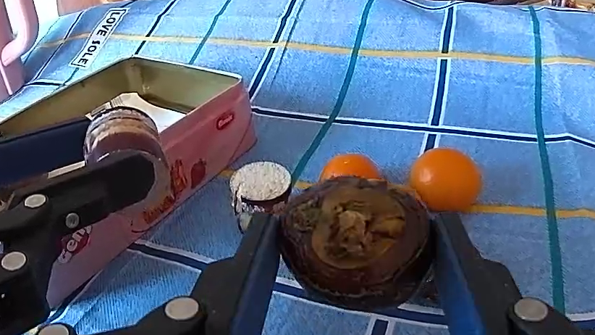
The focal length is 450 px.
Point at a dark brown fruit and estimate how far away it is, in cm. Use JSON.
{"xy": [356, 238], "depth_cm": 10.4}
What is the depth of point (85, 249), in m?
0.195
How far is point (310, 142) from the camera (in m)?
0.312
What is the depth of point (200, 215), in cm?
24.6
